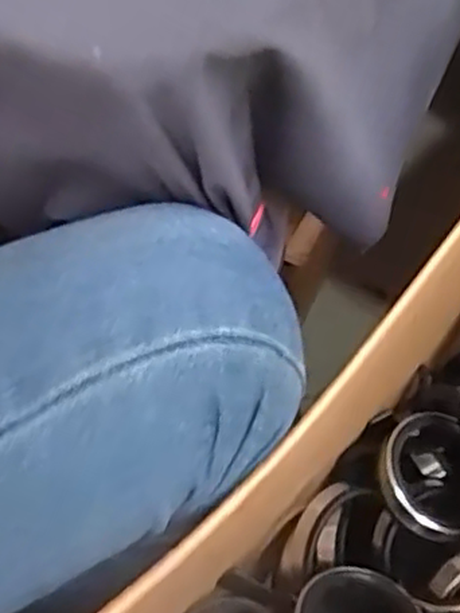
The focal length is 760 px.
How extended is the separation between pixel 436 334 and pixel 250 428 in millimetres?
241

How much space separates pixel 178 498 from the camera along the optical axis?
27.7cm

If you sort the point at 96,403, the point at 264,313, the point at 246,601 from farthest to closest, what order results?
the point at 246,601, the point at 264,313, the point at 96,403

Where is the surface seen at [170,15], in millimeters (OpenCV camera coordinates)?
(-21, -101, 258)

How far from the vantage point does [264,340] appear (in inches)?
11.02

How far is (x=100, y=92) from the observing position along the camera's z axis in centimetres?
25.7

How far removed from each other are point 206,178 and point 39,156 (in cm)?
7.2

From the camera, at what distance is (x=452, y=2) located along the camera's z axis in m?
0.439

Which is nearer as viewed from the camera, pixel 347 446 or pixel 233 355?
pixel 233 355

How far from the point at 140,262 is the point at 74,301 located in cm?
2.5

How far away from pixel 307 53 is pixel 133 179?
8.7 cm

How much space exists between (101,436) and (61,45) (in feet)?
0.423

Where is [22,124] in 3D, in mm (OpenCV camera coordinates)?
(-81, -72, 302)

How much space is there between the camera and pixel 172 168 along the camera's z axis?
0.962 feet

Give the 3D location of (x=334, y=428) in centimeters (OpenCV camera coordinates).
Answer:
(6.6, 7.5, 48.4)

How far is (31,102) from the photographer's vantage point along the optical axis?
11.23 inches

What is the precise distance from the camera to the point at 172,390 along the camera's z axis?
0.262 meters

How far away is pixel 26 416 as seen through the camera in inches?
10.11

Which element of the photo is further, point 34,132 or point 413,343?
point 413,343

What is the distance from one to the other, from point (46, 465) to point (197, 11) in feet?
0.524

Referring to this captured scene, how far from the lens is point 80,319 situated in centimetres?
26.0

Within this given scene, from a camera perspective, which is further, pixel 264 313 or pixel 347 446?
pixel 347 446

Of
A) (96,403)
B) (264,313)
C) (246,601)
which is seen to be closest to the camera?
(96,403)
